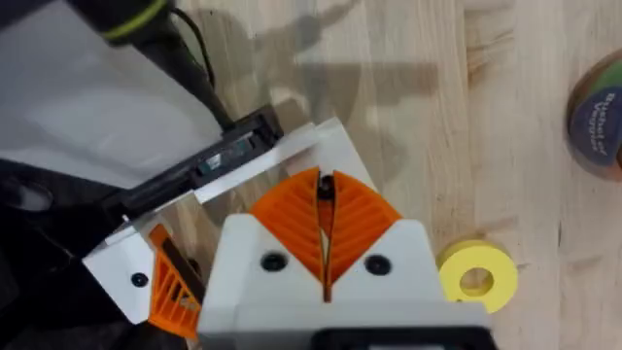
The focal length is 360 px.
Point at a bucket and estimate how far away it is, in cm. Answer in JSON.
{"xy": [598, 116], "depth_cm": 31.0}
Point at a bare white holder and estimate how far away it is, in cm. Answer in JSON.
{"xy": [259, 166], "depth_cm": 18.2}
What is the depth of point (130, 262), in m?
0.210
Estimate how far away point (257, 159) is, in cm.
18.1
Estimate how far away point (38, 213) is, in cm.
131.4
